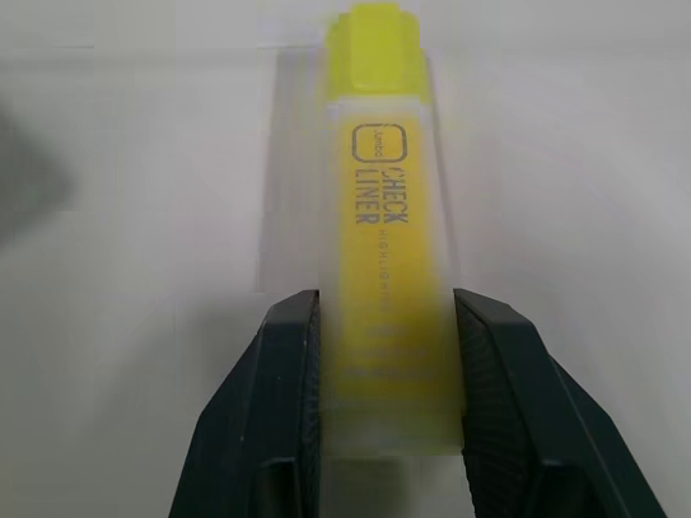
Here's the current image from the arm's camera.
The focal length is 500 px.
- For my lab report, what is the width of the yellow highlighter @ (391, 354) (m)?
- 0.022 m
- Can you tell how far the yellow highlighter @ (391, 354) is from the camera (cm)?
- 8.3 cm
